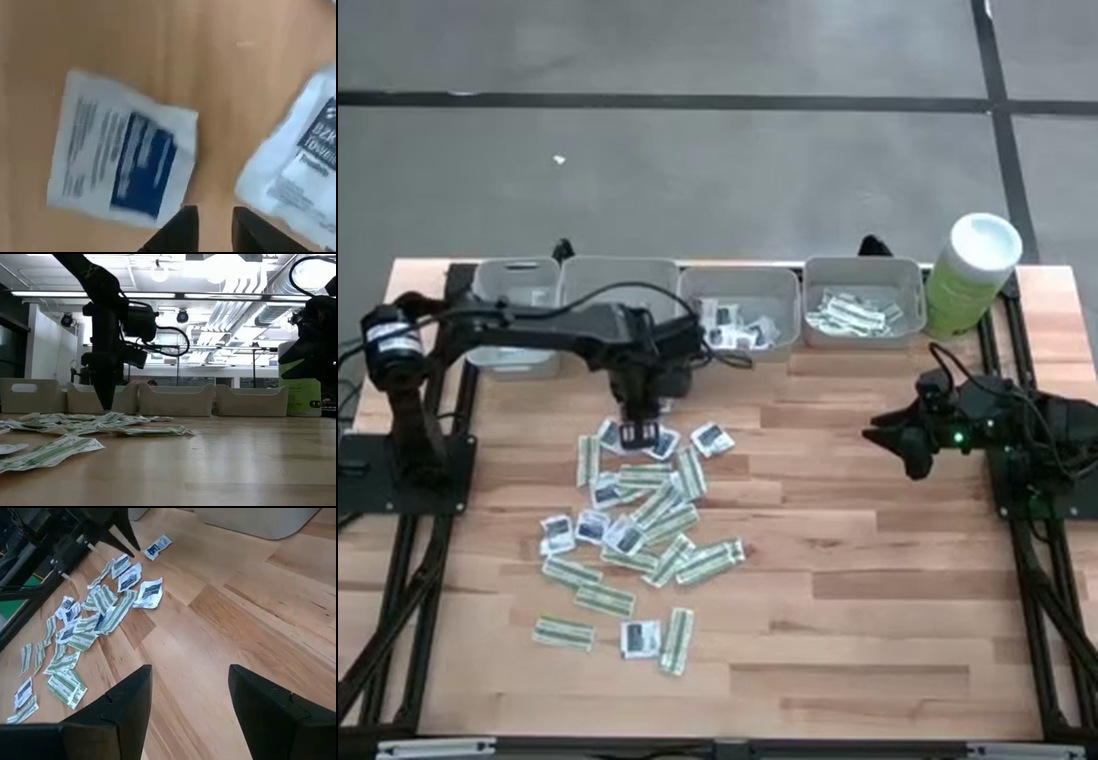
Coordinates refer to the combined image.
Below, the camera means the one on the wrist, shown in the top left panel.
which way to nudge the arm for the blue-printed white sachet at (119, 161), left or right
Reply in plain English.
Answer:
In the photo, the blue-printed white sachet at (119, 161) is found to the left of the gripper.
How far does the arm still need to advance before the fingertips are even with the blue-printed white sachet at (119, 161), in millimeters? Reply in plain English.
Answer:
Moving straight along its axis, the tool tip reaches the level of the blue-printed white sachet at (119, 161) after 13 mm.
